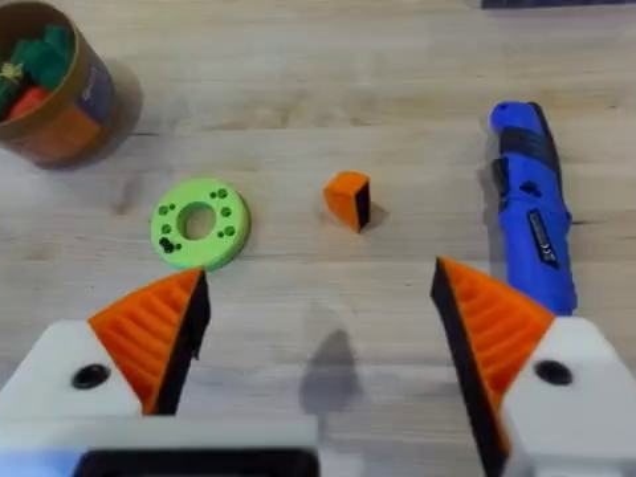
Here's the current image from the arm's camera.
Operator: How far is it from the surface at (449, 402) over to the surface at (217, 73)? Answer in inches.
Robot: around 15.6 in
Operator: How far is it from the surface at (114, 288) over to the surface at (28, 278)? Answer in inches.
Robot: around 3.6 in
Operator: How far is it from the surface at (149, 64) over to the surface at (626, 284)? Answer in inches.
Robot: around 20.3 in
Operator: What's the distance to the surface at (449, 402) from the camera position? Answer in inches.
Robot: around 15.4 in
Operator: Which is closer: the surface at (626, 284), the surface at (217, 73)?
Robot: the surface at (626, 284)
